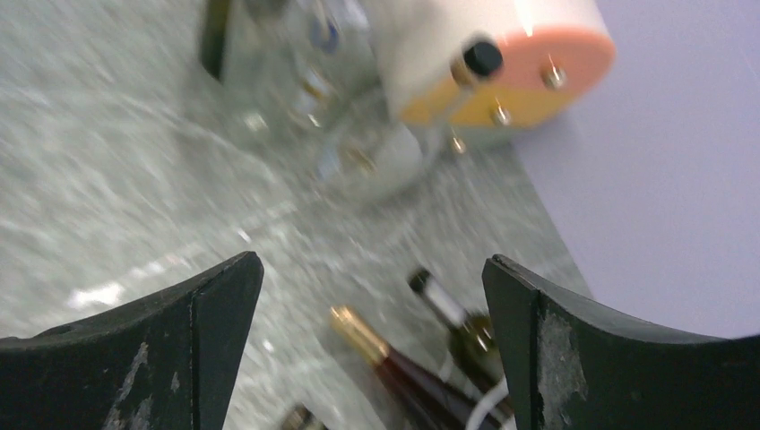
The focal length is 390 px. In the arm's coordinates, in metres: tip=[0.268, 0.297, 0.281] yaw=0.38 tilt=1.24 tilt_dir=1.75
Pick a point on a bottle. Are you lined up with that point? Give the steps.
Bottle: pixel (439, 408)
Spot straight below the gripper: (241, 308)
Error right in the picture: about 0.190 m
Error up in the picture: about -0.093 m
Picture right, in the arm's axes = (cos(yaw), sin(yaw)) = (cos(0.38), sin(0.38)) = (0.929, 0.371)
Picture up, in the arm's axes = (-sin(yaw), cos(yaw)) = (-0.371, 0.929)
Move = error right * picture right + error up * picture up = 0.190 * (0.929, 0.371) + (-0.093) * (-0.371, 0.929) = (0.211, -0.016) m
Goal = tip + move = (0.268, 0.297) + (0.211, -0.016) = (0.479, 0.281) m
Distance to move = sqrt(0.211^2 + (-0.016)^2) = 0.212 m
Lined up (within 0.02 m)? 0.212 >= 0.02, so no
